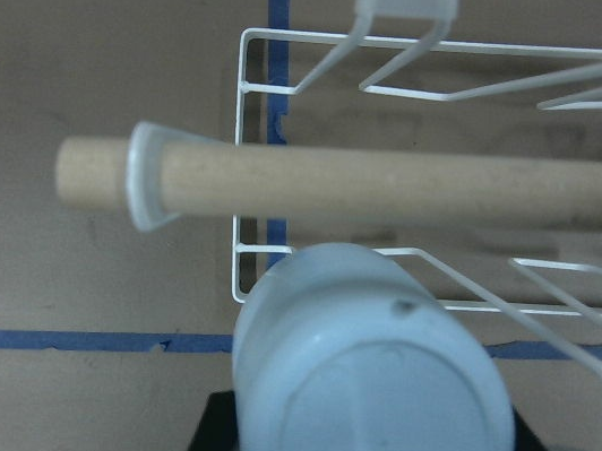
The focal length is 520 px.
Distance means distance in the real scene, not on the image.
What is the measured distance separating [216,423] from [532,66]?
224mm

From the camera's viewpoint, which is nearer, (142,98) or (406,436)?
(406,436)

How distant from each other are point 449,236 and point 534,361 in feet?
0.266

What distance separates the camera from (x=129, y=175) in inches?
3.51

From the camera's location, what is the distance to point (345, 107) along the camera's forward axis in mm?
258

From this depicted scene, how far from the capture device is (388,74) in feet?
0.838

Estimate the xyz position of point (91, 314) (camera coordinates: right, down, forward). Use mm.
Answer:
(-108, 46, 273)

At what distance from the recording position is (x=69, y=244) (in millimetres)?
269

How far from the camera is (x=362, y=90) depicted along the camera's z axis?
0.845 feet

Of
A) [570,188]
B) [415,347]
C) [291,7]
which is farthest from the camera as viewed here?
[291,7]

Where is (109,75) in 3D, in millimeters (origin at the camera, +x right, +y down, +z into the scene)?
(-94, -74, 259)

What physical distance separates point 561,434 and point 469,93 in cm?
18.9

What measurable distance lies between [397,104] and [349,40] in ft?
0.129

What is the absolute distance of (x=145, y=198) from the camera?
0.296 feet

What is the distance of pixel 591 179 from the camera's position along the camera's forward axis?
92 mm

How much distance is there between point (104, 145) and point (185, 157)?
0.047ft

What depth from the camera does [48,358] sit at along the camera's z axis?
0.276 m

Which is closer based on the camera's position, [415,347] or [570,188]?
[570,188]

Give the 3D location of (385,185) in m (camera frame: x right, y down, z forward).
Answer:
(0.015, -0.007, 0.092)

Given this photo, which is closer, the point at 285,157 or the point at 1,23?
the point at 285,157

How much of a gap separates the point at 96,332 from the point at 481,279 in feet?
0.658

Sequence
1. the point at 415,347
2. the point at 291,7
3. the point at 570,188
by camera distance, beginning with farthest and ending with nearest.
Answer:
1. the point at 291,7
2. the point at 415,347
3. the point at 570,188

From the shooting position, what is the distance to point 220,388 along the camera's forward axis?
277mm
